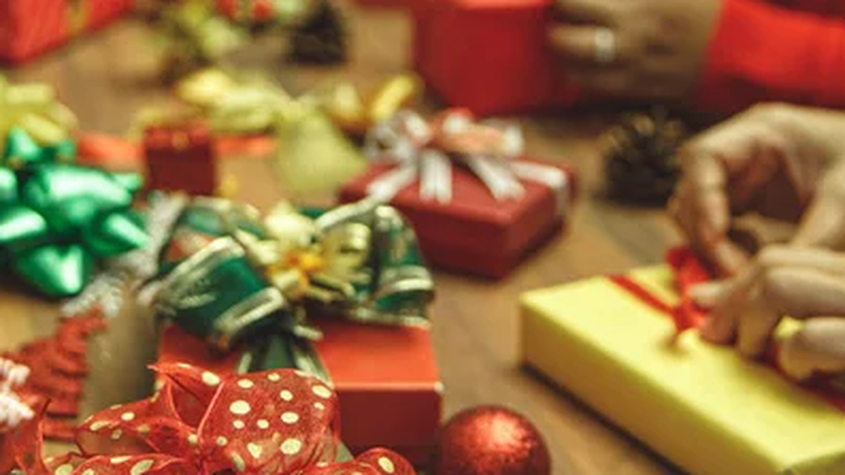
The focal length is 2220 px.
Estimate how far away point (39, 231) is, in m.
0.970
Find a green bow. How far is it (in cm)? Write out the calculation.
Location: (288, 275)
Edges: (152, 288), (428, 271)
Apparent size = √((428 - 152)² + (288 - 271)²) = 277 px
True size ≈ 10.7 cm
Depth = focal length · true size / apparent size = 2220 · 10.7 / 277 = 85.8 cm
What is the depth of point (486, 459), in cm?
78.6
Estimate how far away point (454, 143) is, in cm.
104.2
